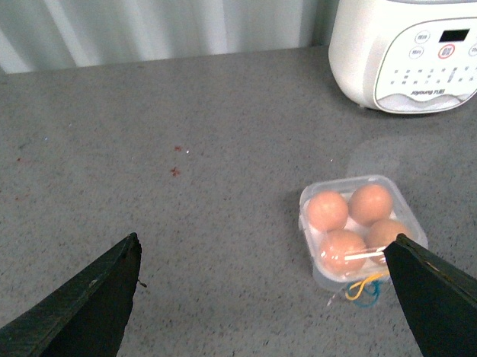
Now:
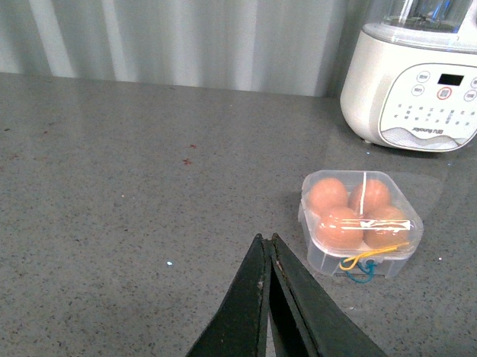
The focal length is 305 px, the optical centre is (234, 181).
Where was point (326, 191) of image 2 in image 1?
[325, 207]
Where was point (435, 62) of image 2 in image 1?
[436, 18]
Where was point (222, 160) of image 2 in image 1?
[211, 162]
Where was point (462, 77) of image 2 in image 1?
[467, 31]
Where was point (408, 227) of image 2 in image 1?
hidden
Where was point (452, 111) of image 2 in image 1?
[455, 69]
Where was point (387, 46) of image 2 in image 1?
[378, 1]
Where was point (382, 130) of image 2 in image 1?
[377, 99]
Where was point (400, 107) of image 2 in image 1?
[397, 73]
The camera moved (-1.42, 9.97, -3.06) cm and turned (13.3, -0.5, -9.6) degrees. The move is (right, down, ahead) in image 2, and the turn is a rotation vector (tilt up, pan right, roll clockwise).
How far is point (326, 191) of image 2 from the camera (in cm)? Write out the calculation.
Match in image 1: (325, 207)
Lens distortion: small
With the camera's turn undone = (325, 207) rotated by (-13.3, 0.5, 9.6) degrees = (321, 297)
Shift in y = 297 - 191 = 106 px
Pixels from centre = 297 - 181 = 116 px
Depth = (focal length * move down - pixels from centre * move ahead) / shift = (305 * 9.97 - 116 * (-3.06)) / 106 = (3040.85 - (-354.96)) / 106 = 3395.81 / 106 = 32.0 cm
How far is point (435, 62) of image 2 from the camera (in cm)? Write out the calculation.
Match in image 1: (436, 18)
Lens distortion: small
With the camera's turn undone = (436, 18) rotated by (-13.3, 0.5, 9.6) degrees = (441, 132)
Shift in y = 132 - 62 = 70 px
Pixels from centre = 132 - 181 = -49 px
Depth = (focal length * move down - pixels from centre * move ahead) / shift = (305 * 9.97 - (-49) * (-3.06)) / 70 = (3040.85 - 149.94) / 70 = 2890.91 / 70 = 41.3 cm
